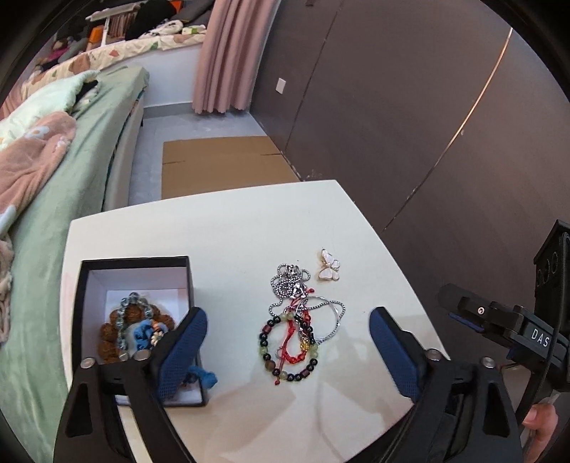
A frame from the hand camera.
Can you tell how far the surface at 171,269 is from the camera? Looks like 0.168 m.
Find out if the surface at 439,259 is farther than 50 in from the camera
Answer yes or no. no
